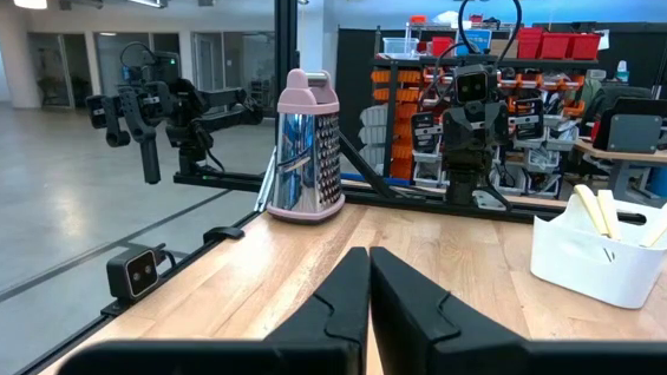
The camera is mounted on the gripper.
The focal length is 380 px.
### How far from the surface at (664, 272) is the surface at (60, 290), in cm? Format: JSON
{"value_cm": 239.3}

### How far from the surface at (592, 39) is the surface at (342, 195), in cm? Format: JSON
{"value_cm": 191.4}

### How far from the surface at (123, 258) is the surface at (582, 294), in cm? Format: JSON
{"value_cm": 54.3}

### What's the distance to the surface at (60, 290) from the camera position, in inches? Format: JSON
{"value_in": 76.5}

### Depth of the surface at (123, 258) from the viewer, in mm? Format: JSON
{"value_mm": 409}

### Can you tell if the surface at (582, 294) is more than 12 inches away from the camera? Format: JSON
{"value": true}

